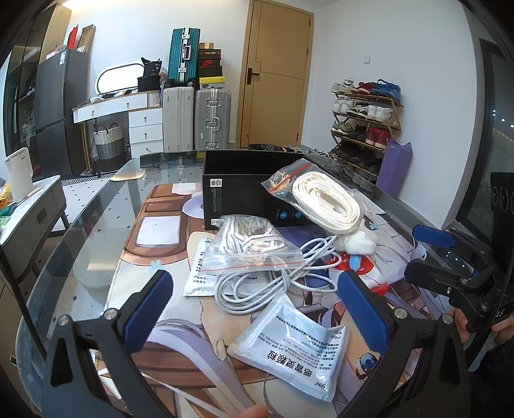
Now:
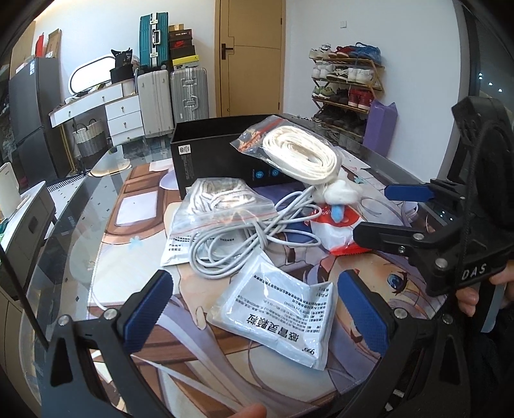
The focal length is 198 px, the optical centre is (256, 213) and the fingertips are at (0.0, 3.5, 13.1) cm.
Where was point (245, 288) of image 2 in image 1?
[267, 326]
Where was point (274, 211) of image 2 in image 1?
[302, 259]
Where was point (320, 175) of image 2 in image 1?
[344, 225]
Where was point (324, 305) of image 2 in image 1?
[336, 346]
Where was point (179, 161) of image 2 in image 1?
[208, 193]
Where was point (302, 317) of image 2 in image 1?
[316, 355]
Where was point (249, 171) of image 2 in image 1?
[274, 211]
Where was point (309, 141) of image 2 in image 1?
[336, 191]
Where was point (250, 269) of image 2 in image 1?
[273, 310]
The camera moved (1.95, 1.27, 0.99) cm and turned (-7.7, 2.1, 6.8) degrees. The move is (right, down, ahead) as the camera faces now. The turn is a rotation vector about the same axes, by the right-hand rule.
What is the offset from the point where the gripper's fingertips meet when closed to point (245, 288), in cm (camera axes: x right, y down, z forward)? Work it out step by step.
In image 1: (267, 326)
Lens distortion: too large to triangulate
Depth ~ 12.9 cm
Right of the camera ~ -0.7 cm
Down from the camera ~ 5.1 cm
Offset = (right, down, depth) - fingertips = (-0.7, 5.1, 12.9) - (0.0, 3.5, 13.1) = (-0.7, 1.6, -0.2) cm
Would closing now pinch that exact spot? maybe
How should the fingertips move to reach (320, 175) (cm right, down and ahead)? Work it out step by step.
In image 1: (344, 225)
Lens distortion: too large to triangulate
Depth ~ 17.2 cm
Right of the camera ~ 5.9 cm
Down from the camera ~ -3.5 cm
Offset = (right, down, depth) - fingertips = (5.9, -3.5, 17.2) - (0.0, 3.5, 13.1) = (5.9, -7.0, 4.1) cm
Would closing now pinch that exact spot? no
